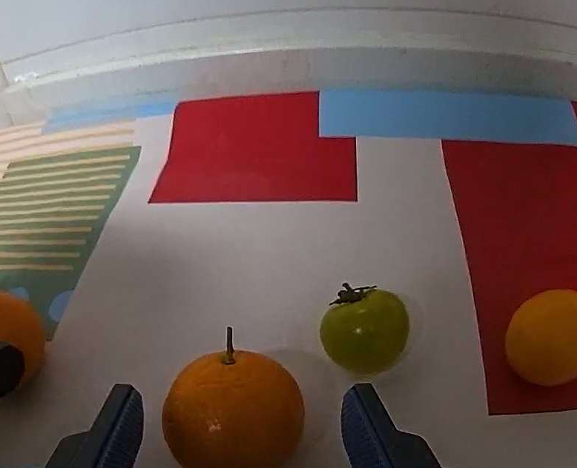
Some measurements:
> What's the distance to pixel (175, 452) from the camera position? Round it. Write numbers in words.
eleven centimetres
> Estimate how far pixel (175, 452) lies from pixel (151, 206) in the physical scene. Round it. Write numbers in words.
fourteen centimetres
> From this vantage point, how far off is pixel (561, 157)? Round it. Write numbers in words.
twenty-one centimetres
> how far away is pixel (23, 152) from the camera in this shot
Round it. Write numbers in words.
twenty-eight centimetres
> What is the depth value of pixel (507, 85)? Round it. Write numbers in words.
twenty-four centimetres
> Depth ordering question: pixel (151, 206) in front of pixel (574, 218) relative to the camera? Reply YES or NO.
NO
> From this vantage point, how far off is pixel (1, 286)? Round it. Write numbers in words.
nineteen centimetres
